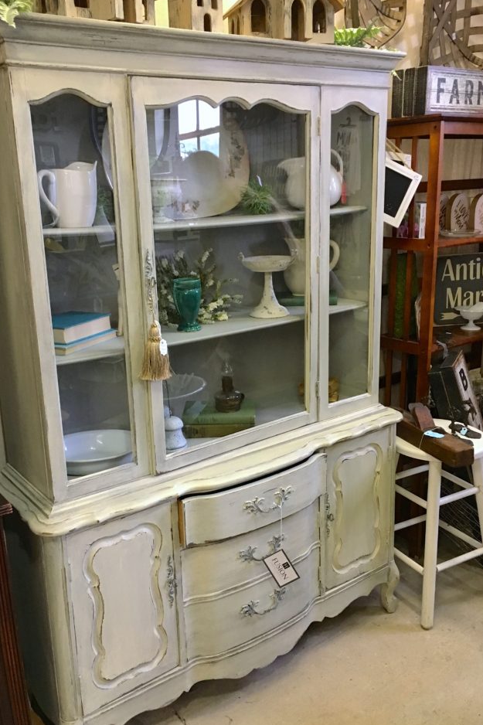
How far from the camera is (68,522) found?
4.88 ft

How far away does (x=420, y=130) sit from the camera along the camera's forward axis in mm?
2234

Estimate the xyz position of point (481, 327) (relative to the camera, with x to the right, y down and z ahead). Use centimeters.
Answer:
(96, -14, 264)

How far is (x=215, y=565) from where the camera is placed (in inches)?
68.5

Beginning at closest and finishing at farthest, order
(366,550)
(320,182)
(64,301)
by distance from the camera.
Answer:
(64,301), (320,182), (366,550)

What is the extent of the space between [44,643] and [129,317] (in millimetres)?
824

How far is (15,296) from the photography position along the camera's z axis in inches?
58.6

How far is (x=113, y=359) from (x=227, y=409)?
1.40 feet

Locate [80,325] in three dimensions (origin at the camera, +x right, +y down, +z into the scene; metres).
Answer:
(-0.37, -0.08, 1.52)

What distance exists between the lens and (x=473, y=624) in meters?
2.18

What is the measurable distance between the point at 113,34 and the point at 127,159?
0.81ft

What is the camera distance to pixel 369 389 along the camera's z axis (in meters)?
2.11

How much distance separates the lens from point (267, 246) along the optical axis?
6.11 feet

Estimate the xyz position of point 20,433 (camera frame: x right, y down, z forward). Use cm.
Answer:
(-55, 18, 163)

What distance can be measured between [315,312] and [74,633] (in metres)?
1.04

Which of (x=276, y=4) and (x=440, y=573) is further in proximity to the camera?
(x=440, y=573)

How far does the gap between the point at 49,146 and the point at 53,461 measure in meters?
0.68

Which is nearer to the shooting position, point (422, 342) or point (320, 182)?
point (320, 182)

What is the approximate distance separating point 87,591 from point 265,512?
0.50 metres

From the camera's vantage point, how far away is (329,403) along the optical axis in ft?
6.59

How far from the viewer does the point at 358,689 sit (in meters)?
1.92

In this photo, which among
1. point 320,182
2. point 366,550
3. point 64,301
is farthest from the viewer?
point 366,550

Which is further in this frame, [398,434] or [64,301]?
[398,434]
